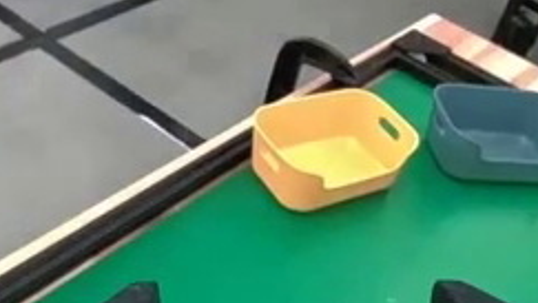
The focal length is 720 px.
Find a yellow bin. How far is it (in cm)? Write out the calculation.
Location: (335, 140)
Opposite edges: (252, 164), (416, 132)
Size in the image = sqrt((416 - 252)^2 + (164 - 132)^2) = 167 px
Real size: about 17.6 cm
Depth = focal length * real size / size in the image = 720 * 17.6 / 167 = 75.9 cm
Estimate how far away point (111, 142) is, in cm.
216.2
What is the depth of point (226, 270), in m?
0.625
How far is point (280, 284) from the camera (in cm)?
62.6
